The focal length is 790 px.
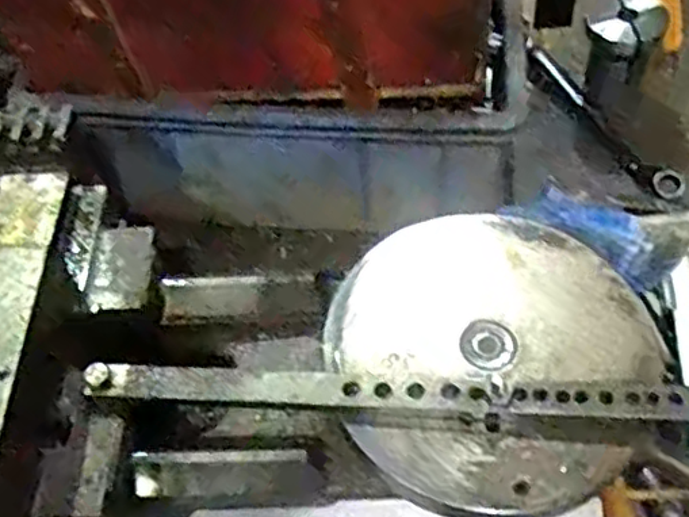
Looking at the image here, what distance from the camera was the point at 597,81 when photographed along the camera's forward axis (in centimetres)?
74.2

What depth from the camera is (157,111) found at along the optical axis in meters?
0.60

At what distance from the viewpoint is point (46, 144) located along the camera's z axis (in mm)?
551

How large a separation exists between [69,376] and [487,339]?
24.6cm

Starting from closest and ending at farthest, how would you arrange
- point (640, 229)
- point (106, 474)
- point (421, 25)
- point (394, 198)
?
point (106, 474)
point (421, 25)
point (640, 229)
point (394, 198)

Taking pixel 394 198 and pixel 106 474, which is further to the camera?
pixel 394 198

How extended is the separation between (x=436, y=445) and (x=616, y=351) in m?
0.12

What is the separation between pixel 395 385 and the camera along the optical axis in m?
0.44

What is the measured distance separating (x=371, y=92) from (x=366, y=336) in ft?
0.68

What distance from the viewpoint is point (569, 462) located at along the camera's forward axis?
42.1cm

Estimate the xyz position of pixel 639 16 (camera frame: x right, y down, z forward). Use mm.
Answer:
(259, -212, 690)

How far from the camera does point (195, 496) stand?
45.6 cm

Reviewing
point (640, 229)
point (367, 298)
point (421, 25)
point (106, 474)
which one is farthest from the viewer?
point (640, 229)

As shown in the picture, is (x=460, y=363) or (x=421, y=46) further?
(x=421, y=46)

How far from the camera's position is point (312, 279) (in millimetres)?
517

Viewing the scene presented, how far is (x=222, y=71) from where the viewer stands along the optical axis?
608 millimetres

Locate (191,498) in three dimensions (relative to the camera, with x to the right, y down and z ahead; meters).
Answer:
(-0.089, 0.140, 0.458)

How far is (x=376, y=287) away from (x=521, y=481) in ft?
0.47

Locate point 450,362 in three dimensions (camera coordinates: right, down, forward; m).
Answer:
(0.061, 0.060, 0.458)

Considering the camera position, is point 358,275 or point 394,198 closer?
point 358,275

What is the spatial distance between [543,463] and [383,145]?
1.011ft

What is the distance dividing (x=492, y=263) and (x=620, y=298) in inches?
3.12

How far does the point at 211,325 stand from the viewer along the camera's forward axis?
20.64 inches
